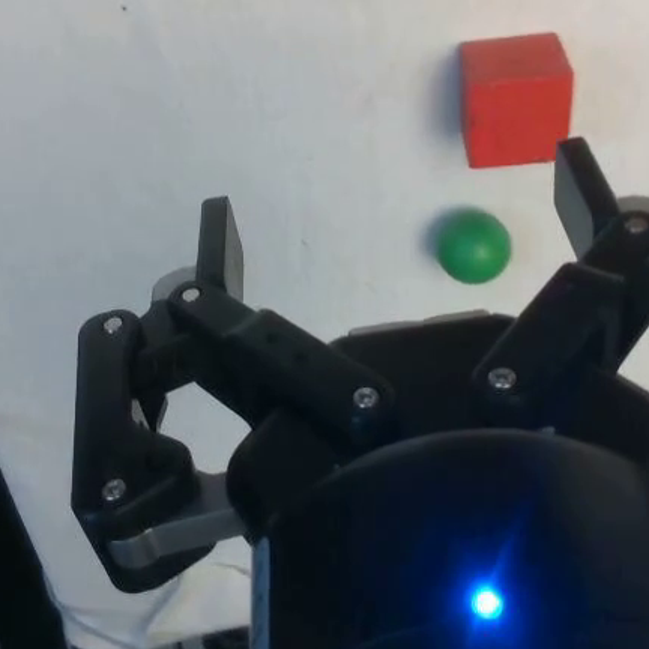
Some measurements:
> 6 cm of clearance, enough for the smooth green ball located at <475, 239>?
yes
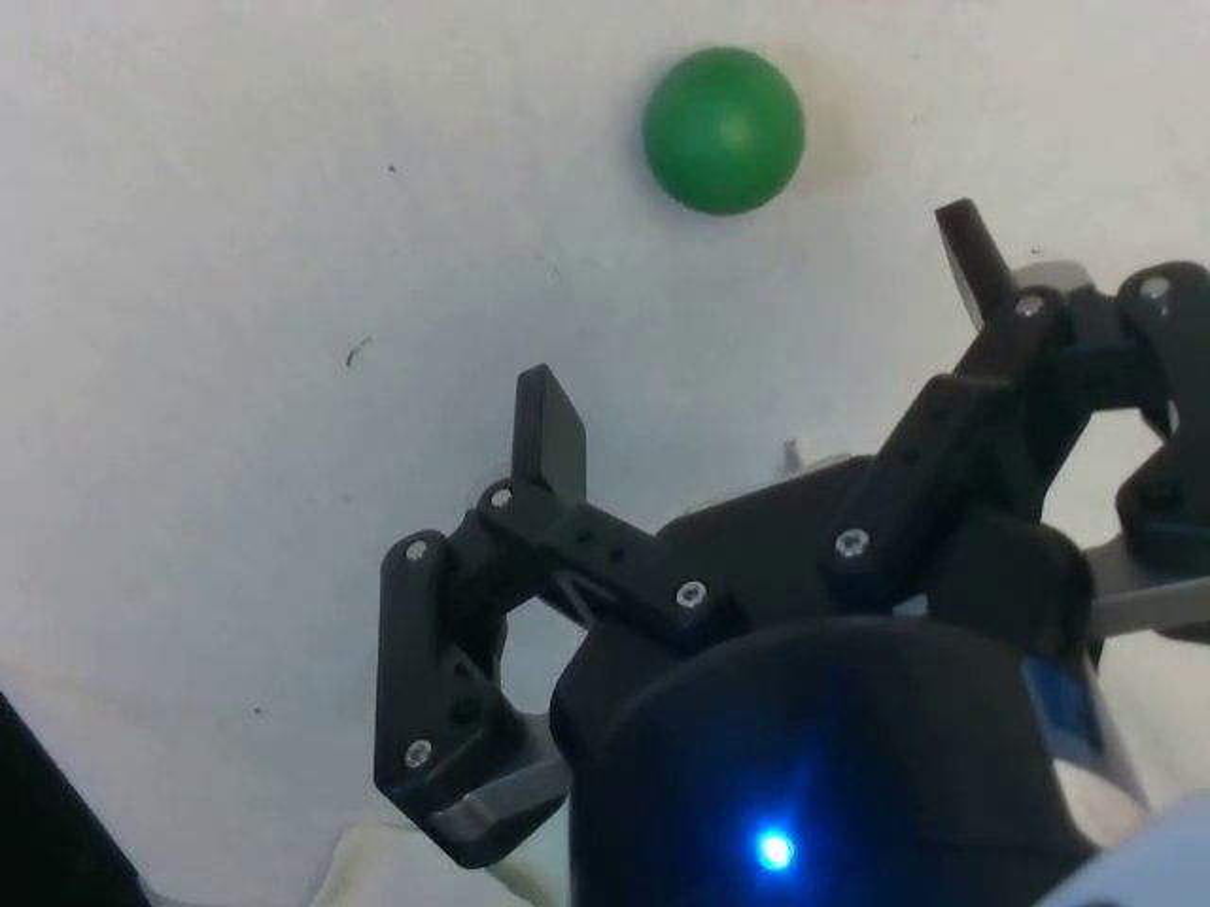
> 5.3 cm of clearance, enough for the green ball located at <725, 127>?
yes
